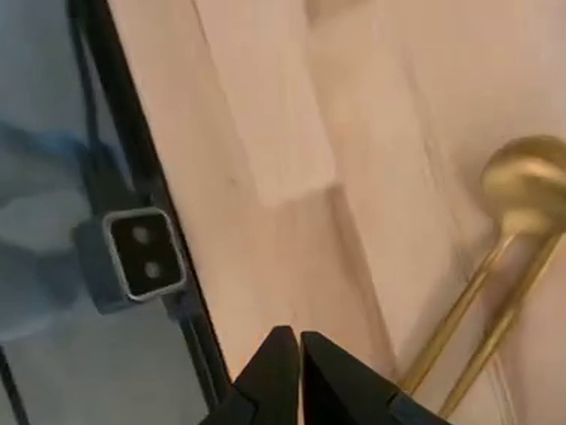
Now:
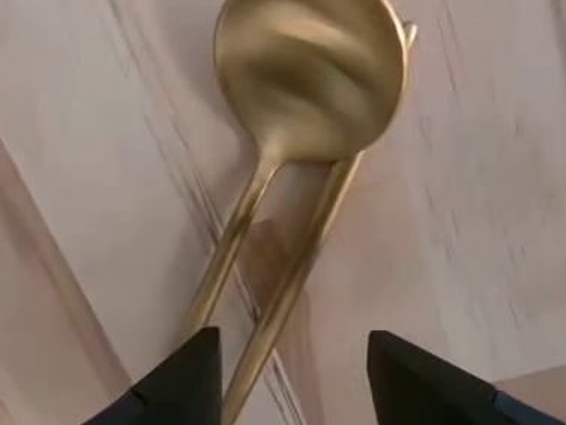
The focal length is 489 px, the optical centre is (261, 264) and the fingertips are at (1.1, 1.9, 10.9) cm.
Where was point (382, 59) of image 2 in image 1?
out of view
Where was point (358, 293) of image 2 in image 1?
[558, 322]
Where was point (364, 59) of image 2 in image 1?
out of view
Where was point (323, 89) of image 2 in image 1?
[544, 200]
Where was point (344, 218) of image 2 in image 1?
[551, 272]
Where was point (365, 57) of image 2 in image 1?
out of view
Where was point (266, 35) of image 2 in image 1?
[517, 174]
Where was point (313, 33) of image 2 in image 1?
[541, 172]
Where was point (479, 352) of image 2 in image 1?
out of view
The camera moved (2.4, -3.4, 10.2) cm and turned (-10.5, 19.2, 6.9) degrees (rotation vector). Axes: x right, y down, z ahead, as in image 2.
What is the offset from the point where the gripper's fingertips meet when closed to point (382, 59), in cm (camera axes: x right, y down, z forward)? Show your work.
Match in image 1: out of view, so can't triangulate
Estimated depth ≈ 9.4 cm
Right of the camera = (x - centre x) × depth / focal length = (382 - 261) × 9.4 / 489 = 2.3 cm
Down from the camera = (y - centre y) × depth / focal length = (59 - 264) × 9.4 / 489 = -3.9 cm
Offset = (right, down, depth) - fingertips = (2.3, -3.9, 9.4) - (1.1, 1.9, 10.9) = (1.2, -5.8, -1.5) cm
Would the fingertips close on that exact spot? no
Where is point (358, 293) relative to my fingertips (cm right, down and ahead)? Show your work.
Match in image 1: (558, 322)
Lens distortion: small
Without the rotation = (558, 322) rotated by (10.5, -19.2, -6.9) degrees = (365, 207)
Parallax in y = 207 - 293 = -86 px
Pixels from centre = 207 - 264 = -57 px
Depth = (focal length × move down - pixels from centre × move ahead) / parallax = (489 × (-3.4) - (-57) × 10.2) / (-86) = (-1662.6 - (-581.4)) / (-86) = -1081.2 / (-86) = 12.6 cm
Right of the camera = (x - centre x) × depth / focal length = (358 - 261) × 12.6 / 489 = 2.5 cm
Down from the camera = (y - centre y) × depth / focal length = (293 - 264) × 12.6 / 489 = 0.7 cm
Offset = (right, down, depth) - fingertips = (2.5, 0.7, 12.6) - (1.1, 1.9, 10.9) = (1.4, -1.2, 1.7) cm
Would the fingertips close on that exact spot? no
